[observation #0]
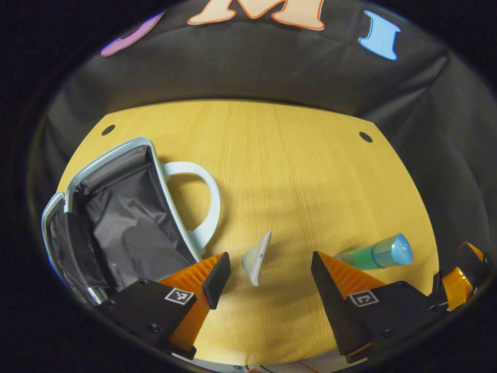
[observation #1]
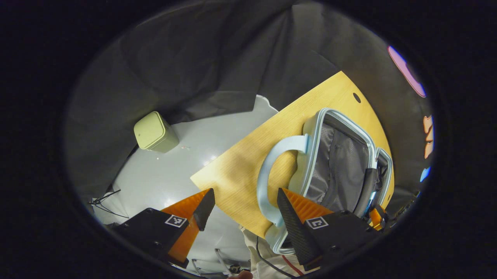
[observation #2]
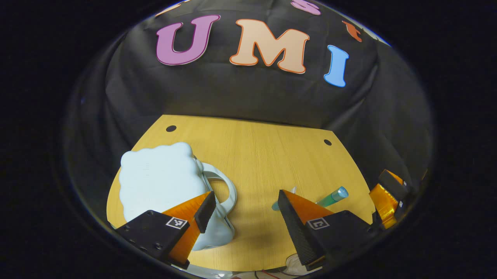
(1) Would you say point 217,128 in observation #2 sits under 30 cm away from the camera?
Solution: no
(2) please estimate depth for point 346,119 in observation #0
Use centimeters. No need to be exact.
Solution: Seen from the camera, point 346,119 in observation #0 lies at a depth of 46 cm.
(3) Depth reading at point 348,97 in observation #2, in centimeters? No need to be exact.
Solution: The depth at point 348,97 in observation #2 is 50 cm.
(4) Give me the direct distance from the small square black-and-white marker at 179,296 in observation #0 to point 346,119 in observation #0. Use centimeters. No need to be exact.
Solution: Between the small square black-and-white marker at 179,296 in observation #0 and point 346,119 in observation #0, the distance is 65 cm.
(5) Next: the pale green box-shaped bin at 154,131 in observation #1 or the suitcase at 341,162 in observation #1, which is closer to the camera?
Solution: The nearer to the camera, of the pale green box-shaped bin at 154,131 in observation #1 and the suitcase at 341,162 in observation #1, is the suitcase.
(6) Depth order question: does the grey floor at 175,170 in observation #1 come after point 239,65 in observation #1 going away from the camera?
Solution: yes
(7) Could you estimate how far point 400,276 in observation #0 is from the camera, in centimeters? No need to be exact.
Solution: Point 400,276 in observation #0 appears at a camera distance of 18 cm.
